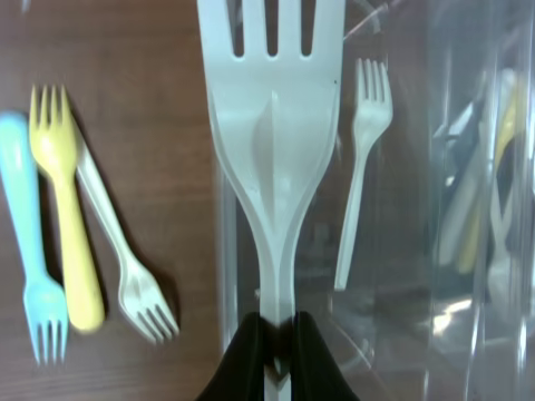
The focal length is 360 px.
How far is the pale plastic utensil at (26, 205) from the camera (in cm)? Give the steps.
Actual size ≈ 16.7 cm
Edges: (9, 111), (55, 359)
Size in the image = √((55 − 9)² + (359 − 111)²) = 252 px
Distance from the camera = focal length × actual size / size in the image = 360 × 16.7 / 252 = 23.9 cm
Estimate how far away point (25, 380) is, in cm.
24.5
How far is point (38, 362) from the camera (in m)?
0.245
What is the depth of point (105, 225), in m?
0.240
